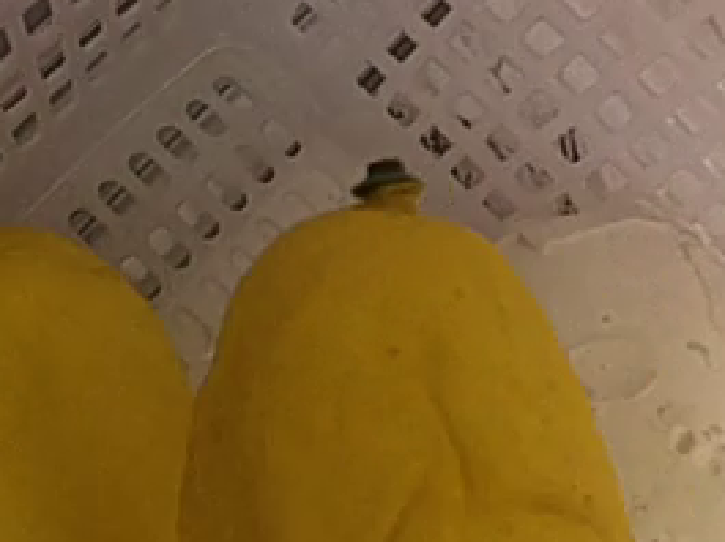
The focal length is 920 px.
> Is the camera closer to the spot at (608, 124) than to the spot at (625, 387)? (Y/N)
N
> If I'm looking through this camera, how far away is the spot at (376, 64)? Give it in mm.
approximately 207 mm
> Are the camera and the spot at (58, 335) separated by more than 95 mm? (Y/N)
Y
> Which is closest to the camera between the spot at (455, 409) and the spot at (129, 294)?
the spot at (455, 409)
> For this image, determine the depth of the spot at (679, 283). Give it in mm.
approximately 161 mm
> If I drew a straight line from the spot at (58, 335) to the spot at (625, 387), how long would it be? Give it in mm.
approximately 95 mm
